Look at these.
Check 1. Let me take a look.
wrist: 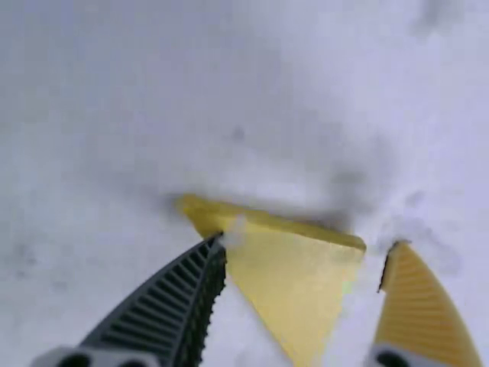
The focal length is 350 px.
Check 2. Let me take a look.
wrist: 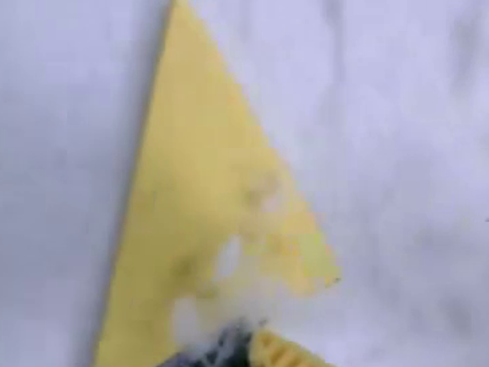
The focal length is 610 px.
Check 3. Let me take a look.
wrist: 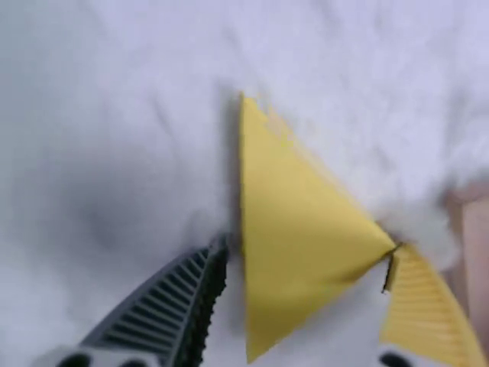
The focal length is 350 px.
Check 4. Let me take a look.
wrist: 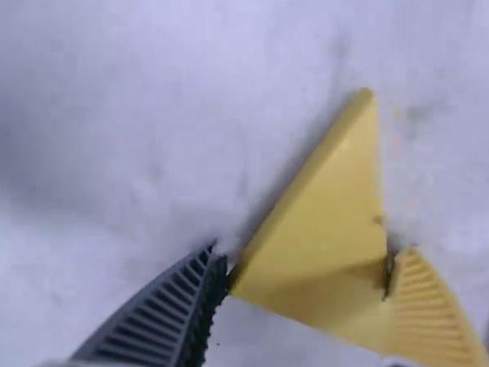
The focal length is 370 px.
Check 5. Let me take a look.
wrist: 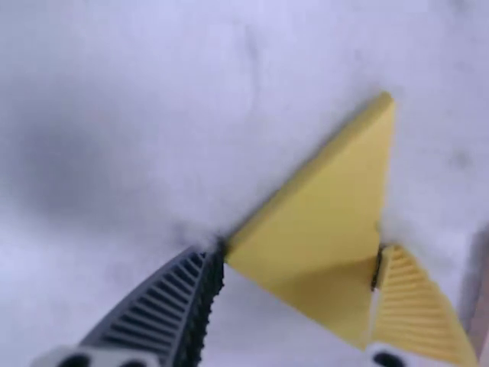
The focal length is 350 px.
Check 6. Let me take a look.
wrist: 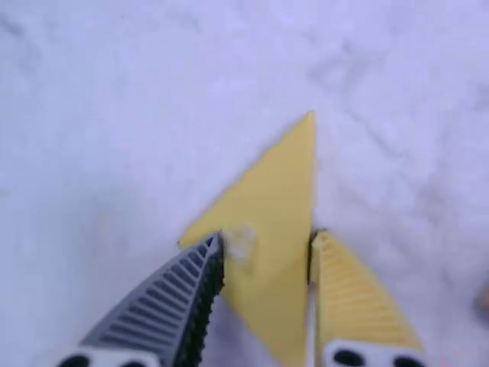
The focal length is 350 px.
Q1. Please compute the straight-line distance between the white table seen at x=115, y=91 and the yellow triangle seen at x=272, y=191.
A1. Just about 6.8 centimetres.

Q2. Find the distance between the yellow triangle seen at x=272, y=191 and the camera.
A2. Depth: 12.5 centimetres.

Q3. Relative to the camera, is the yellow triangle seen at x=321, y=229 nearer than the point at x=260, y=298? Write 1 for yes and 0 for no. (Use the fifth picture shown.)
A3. 1

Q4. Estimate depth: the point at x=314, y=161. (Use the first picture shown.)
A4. Depth: 12.3 centimetres.

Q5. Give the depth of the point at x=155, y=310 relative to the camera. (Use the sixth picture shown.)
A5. I'd estimate 9.1 centimetres.

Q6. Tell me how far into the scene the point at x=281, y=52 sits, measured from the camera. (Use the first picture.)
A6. Approximately 10.6 centimetres.

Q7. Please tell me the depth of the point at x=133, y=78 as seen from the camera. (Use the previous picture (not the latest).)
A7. I'd say 9.9 centimetres.

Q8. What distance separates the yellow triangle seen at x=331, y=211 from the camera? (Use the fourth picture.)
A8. That's 11.5 centimetres.

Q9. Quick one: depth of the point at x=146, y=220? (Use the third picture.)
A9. 12.4 centimetres from the camera.

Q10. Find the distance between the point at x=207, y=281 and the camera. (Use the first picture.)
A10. 10.5 centimetres.

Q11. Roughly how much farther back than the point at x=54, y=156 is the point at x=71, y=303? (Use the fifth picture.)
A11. Depth difference is 3.7 centimetres.

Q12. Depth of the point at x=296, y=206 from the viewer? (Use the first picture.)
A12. That's 13.0 centimetres.

